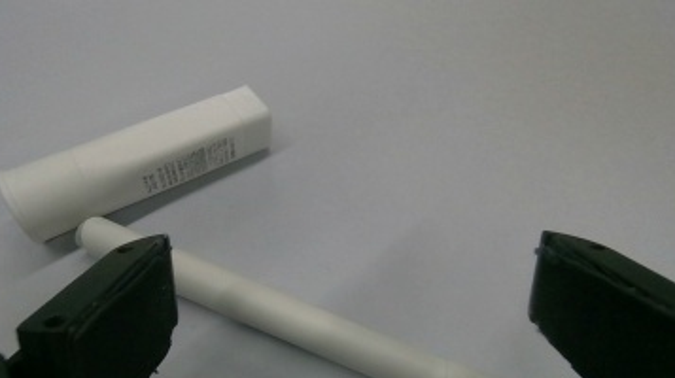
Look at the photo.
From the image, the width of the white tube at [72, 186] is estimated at 2.3 centimetres.
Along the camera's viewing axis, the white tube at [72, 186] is 12.6 centimetres out.
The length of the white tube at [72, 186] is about 8.8 centimetres.
